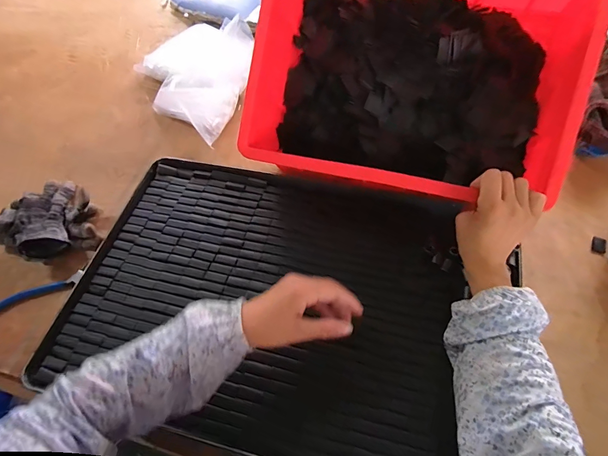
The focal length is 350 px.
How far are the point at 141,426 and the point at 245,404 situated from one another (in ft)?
0.372

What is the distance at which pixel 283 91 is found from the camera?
578 millimetres

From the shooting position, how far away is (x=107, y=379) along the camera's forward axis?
0.328m

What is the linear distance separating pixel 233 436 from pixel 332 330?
0.588ft

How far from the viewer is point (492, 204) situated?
1.308 feet

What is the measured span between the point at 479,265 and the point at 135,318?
0.447 m

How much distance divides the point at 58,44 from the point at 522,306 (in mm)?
1130

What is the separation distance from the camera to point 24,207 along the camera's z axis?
0.568m

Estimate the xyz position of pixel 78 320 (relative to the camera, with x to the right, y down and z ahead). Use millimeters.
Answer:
(-307, 129, 480)

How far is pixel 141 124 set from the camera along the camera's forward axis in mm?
740

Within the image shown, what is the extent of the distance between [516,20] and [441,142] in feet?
0.675

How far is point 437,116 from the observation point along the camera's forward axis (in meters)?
0.516

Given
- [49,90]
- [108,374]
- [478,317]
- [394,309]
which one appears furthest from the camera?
[49,90]

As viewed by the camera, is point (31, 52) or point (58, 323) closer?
point (58, 323)

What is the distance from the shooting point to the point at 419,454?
1.209 feet

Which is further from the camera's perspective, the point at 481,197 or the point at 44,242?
the point at 44,242

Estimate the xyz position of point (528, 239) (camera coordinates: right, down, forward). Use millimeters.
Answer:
(326, 20, 504)

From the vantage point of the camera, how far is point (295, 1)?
0.565m

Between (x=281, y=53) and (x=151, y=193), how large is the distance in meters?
0.301

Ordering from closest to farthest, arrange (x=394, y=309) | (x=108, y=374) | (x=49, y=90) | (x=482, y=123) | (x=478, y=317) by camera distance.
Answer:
(x=108, y=374)
(x=478, y=317)
(x=394, y=309)
(x=482, y=123)
(x=49, y=90)

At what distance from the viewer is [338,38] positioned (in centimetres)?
55.1

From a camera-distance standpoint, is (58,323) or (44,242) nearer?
(58,323)

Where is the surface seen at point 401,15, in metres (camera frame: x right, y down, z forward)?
(0.139, -0.296, 0.525)
